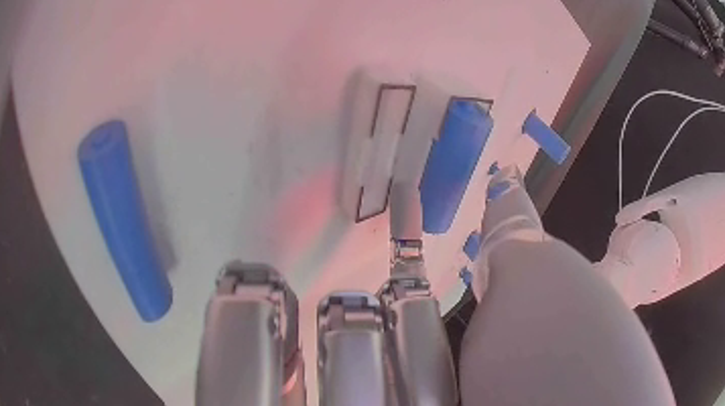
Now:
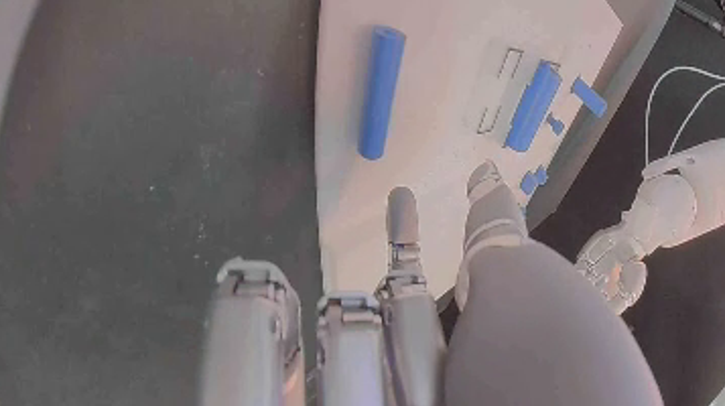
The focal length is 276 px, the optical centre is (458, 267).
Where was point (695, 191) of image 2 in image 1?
[678, 237]
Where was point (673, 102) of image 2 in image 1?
[648, 134]
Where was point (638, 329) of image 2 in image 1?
hidden
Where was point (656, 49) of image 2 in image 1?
[627, 74]
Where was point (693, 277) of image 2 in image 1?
[671, 314]
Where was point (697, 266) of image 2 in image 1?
[675, 303]
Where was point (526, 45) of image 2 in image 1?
[441, 78]
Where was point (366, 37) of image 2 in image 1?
[93, 145]
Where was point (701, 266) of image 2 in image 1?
[679, 303]
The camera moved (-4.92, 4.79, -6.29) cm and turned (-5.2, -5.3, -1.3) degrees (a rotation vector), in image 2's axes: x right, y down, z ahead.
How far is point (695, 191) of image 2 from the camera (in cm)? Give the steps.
In image 1: (678, 237)
Lens distortion: too large to triangulate
Estimated depth ≈ 31.5 cm
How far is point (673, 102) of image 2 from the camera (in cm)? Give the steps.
In image 1: (648, 134)
Lens distortion: too large to triangulate
Estimated depth ≈ 54.4 cm
